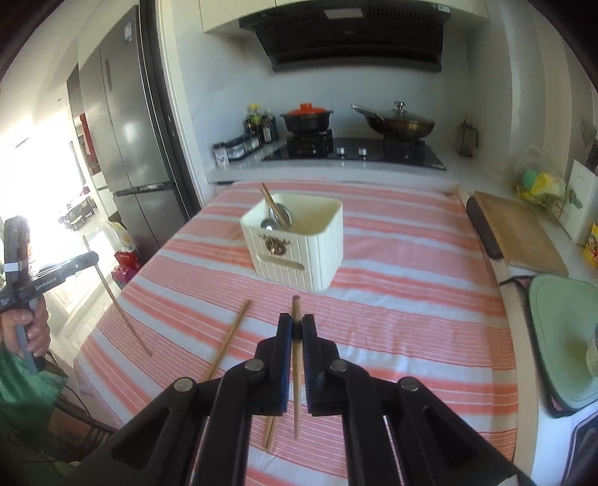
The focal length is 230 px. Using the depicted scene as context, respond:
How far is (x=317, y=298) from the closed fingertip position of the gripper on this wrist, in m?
0.276

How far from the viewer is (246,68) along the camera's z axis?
99.5cm

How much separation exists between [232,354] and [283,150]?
933mm

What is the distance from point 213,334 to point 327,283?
221 mm

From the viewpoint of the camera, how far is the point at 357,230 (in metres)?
0.537

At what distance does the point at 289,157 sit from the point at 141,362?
876 mm

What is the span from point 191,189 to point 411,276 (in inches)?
36.82

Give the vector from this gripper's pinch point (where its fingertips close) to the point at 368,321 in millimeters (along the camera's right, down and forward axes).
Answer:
(117, 65, 219)

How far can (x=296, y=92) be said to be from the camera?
105.6 centimetres

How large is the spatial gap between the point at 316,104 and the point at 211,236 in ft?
3.278

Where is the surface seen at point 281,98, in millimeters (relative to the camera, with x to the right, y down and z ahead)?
(-79, -934, 1100)

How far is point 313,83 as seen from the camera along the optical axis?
0.995 m

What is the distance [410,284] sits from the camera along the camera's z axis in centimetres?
38.7

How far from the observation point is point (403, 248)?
46.1cm

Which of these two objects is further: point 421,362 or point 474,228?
point 474,228

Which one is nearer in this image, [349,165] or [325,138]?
[349,165]

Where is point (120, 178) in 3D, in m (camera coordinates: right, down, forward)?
(-1.110, -0.511, 1.081)

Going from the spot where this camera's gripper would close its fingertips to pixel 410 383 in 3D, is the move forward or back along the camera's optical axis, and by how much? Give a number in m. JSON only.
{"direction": "back", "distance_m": 0.069}

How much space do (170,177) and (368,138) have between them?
1039mm

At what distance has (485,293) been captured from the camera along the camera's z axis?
33.2cm

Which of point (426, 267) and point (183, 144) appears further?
point (183, 144)

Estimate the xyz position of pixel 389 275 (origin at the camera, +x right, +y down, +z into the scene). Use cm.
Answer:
(18.0, 3.2, 41.2)

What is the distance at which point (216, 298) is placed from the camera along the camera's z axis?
429 mm

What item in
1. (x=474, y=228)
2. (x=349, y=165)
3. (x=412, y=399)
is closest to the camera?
(x=412, y=399)

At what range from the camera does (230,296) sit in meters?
0.430

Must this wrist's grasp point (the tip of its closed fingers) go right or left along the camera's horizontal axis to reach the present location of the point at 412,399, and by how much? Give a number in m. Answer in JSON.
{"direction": "right", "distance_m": 0.035}

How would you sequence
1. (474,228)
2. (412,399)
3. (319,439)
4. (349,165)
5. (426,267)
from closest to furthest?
(412,399) < (319,439) < (426,267) < (474,228) < (349,165)
